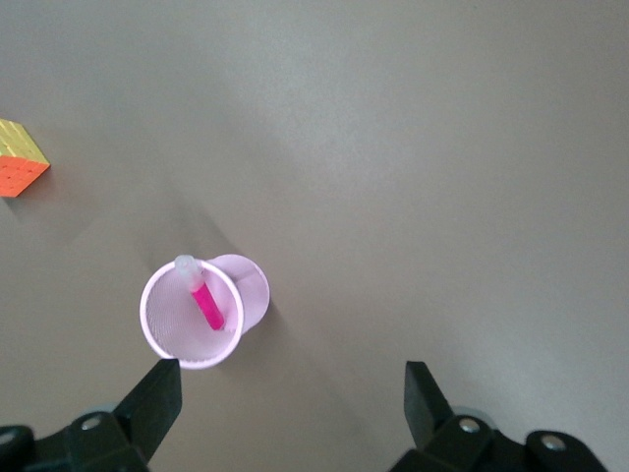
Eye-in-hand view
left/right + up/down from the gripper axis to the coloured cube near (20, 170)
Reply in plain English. The gripper should go 30.6 cm to the left and 11.5 cm up.
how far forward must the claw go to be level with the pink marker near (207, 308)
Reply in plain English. Close to 18.6 cm.
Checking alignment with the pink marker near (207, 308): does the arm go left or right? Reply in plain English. Left for the pink marker near (207, 308).
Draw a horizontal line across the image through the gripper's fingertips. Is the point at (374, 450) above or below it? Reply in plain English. The point at (374, 450) appears below the gripper's fingertips in the image.
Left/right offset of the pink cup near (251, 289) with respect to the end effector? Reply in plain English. 5.1 cm to the left.
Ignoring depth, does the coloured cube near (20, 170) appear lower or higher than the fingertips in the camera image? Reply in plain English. In the camera image, the coloured cube near (20, 170) appears higher than the fingertips.
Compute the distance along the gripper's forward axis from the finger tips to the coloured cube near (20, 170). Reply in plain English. 24.7 cm.
